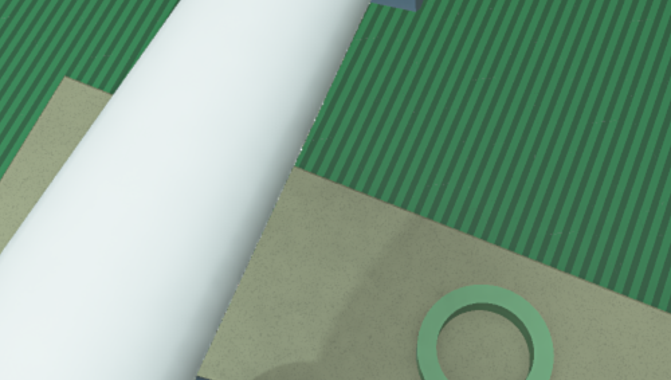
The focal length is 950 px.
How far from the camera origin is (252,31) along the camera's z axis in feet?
1.14

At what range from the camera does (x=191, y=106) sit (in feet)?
1.03

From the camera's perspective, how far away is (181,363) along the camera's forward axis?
27.8 centimetres

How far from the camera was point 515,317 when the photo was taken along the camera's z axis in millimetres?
765

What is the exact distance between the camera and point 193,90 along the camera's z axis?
0.32 metres

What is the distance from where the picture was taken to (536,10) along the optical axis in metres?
1.69

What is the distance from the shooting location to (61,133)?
86.4 cm

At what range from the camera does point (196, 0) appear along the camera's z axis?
0.36 metres

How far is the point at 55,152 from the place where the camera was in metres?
0.86
